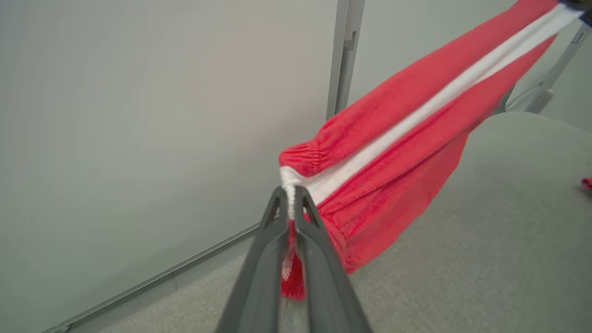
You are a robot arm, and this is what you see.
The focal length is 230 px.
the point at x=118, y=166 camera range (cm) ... 34
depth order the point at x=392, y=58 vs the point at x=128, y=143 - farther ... point at x=392, y=58
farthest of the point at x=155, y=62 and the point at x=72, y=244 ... point at x=72, y=244
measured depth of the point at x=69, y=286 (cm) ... 40
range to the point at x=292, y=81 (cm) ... 42
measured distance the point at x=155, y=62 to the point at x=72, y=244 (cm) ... 34
